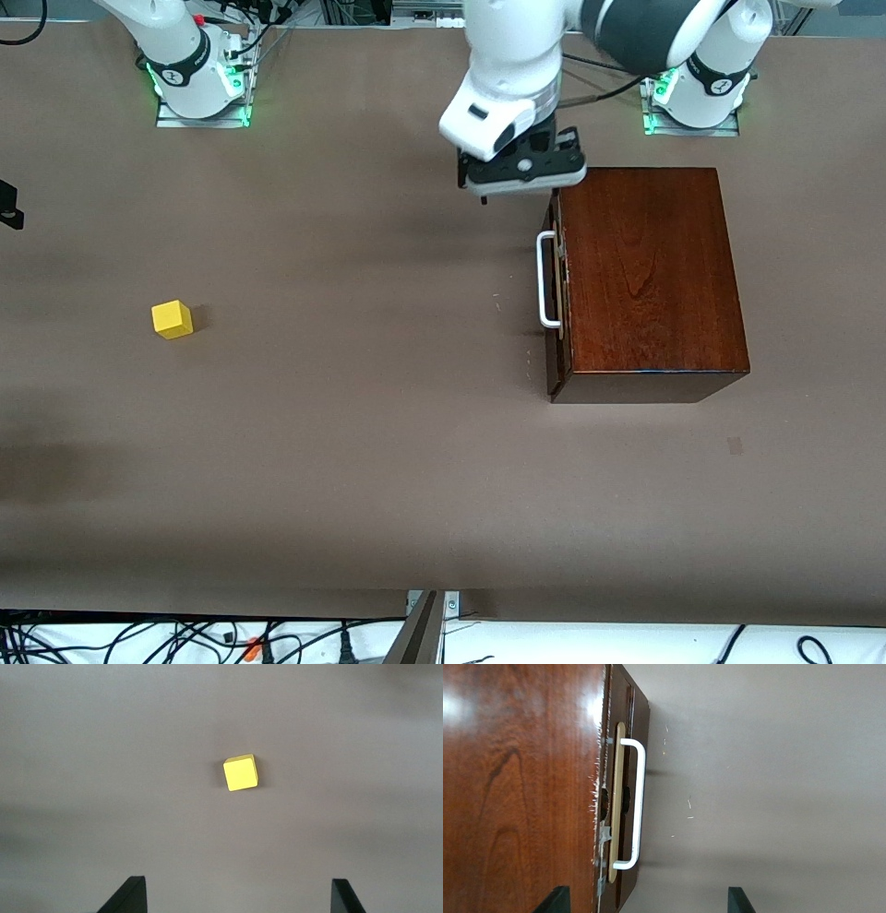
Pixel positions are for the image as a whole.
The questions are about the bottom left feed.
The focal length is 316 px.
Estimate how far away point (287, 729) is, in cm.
56.0
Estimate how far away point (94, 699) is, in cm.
55.2
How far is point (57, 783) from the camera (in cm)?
58.6
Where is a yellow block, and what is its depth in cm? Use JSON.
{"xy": [241, 771], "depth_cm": 52.7}
